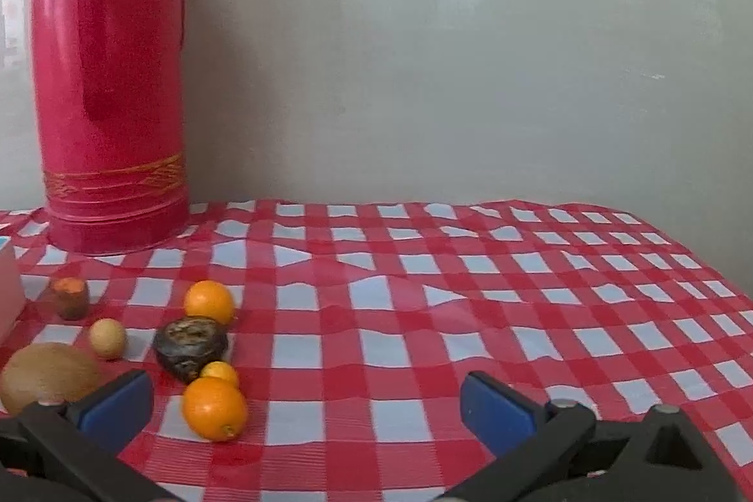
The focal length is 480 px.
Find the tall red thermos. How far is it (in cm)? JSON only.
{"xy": [108, 96], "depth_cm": 34.7}
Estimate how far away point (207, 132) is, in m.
0.524
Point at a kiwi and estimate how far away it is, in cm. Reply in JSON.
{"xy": [47, 380], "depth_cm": 20.9}
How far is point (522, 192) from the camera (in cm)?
56.6
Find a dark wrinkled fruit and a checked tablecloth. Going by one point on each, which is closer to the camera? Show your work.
Dark wrinkled fruit: pixel (190, 339), depth ≈ 26.7 cm
Checked tablecloth: pixel (513, 314), depth ≈ 33.3 cm
Comparison: 26.7 < 33.3
Closer to the camera: dark wrinkled fruit
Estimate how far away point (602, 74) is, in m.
0.501
